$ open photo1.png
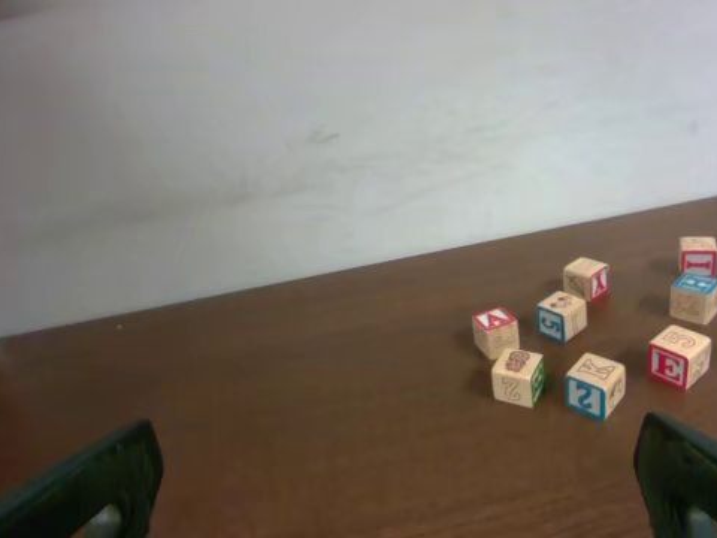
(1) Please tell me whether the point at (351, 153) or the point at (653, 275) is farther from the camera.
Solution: point at (351, 153)
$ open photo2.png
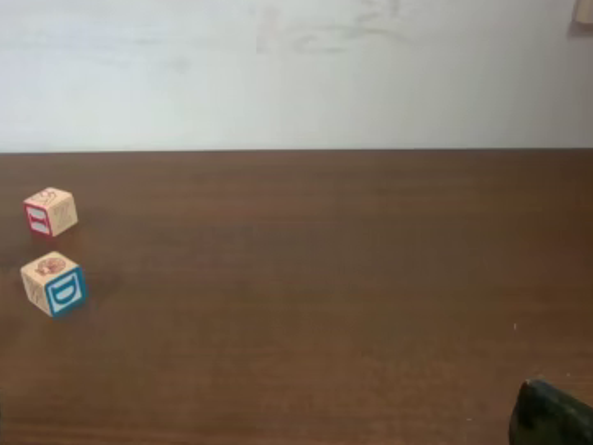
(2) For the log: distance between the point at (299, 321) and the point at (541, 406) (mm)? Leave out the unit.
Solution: 291
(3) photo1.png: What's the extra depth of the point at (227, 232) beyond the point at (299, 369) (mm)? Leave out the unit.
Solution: 172
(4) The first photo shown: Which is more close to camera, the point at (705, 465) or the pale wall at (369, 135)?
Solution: point at (705, 465)
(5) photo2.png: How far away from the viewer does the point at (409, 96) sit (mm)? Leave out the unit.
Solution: 619
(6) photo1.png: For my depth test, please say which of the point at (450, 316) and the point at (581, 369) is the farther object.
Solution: point at (450, 316)
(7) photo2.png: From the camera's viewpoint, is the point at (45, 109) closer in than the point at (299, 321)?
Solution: No.
